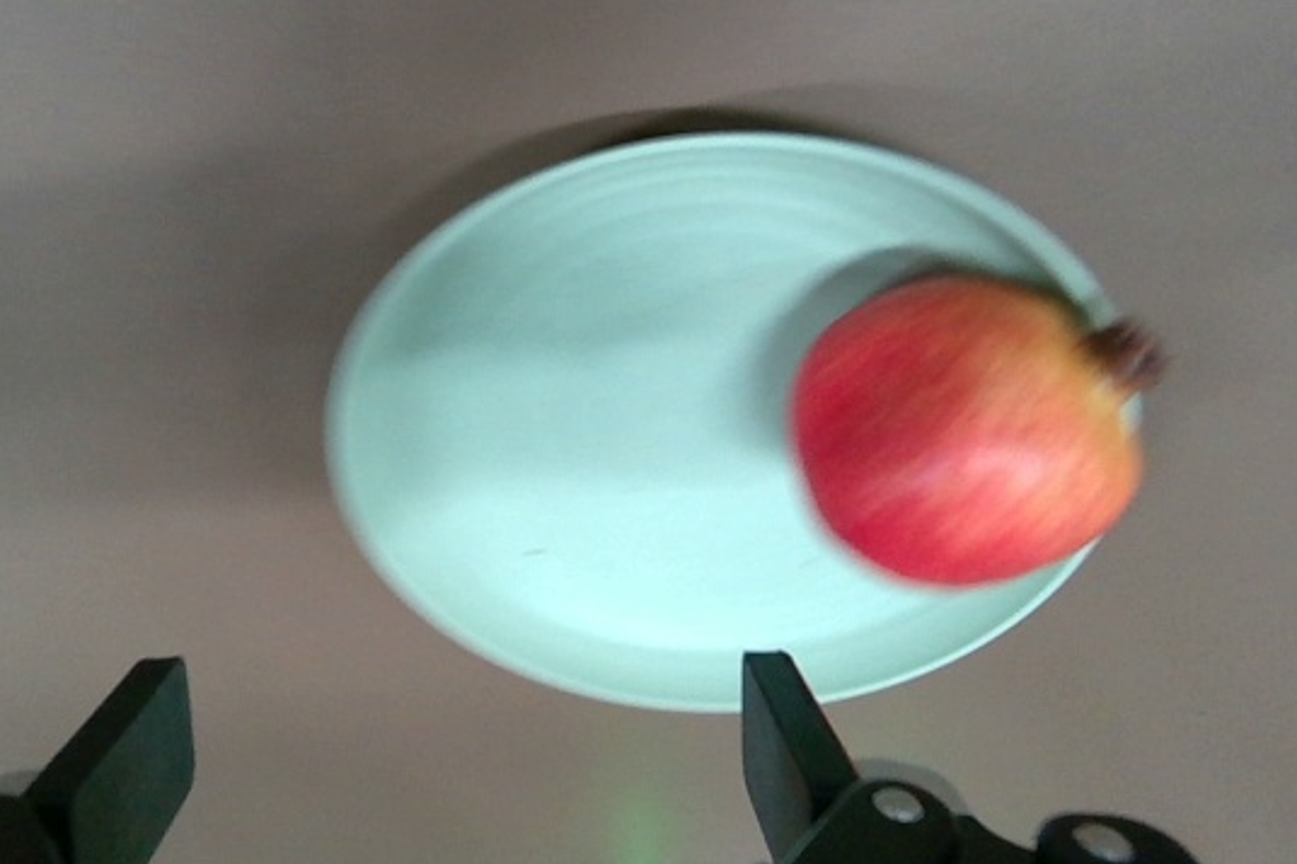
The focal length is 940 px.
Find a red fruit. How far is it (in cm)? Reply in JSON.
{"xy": [966, 429], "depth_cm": 18.8}
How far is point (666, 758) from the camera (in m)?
0.41
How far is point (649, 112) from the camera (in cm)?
24.1
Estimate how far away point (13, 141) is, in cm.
26.6
